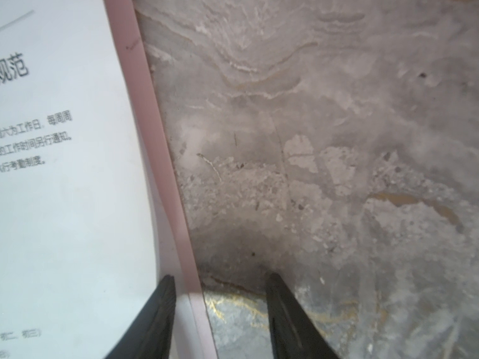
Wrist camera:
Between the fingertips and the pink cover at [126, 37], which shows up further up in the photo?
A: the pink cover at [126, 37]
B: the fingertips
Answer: A
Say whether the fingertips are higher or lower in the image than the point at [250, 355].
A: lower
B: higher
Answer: B
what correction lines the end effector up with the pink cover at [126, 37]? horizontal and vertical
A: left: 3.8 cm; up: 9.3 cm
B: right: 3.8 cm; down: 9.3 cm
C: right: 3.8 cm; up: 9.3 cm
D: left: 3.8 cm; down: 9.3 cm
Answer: A
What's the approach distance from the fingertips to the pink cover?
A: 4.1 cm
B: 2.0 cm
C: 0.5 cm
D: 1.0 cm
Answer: A
